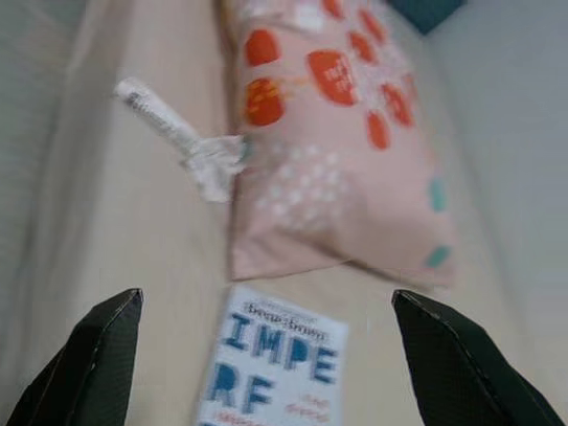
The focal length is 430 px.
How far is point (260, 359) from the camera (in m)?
0.47
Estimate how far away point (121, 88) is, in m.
0.53
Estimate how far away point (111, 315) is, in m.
0.09
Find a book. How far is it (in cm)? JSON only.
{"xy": [265, 413], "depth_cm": 43.6}
